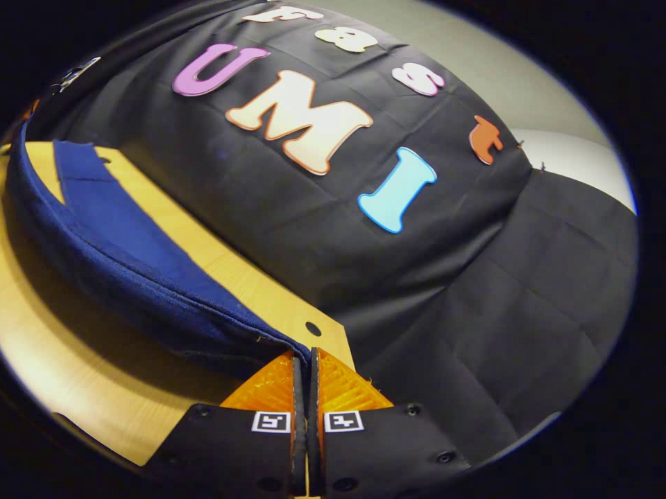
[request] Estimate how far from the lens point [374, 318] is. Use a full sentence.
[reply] The distance from the camera to point [374, 318] is 80 cm.
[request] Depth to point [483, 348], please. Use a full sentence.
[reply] The camera's distance to point [483, 348] comes out to 61 cm.
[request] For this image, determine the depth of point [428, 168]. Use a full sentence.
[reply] Seen from the camera, point [428, 168] lies at a depth of 65 cm.
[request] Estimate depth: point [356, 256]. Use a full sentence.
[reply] The camera is separated from point [356, 256] by 67 cm.
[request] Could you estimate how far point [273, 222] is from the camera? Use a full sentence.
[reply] Judging by eye, point [273, 222] is 58 cm from the camera.
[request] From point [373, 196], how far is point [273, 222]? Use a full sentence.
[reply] The straight-line distance between point [373, 196] and point [273, 222] is 30 cm.
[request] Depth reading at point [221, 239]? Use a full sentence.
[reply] Point [221, 239] is at a depth of 59 cm.
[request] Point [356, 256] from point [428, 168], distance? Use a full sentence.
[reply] In the real scene, point [356, 256] and point [428, 168] are separated by 42 cm, point to point.
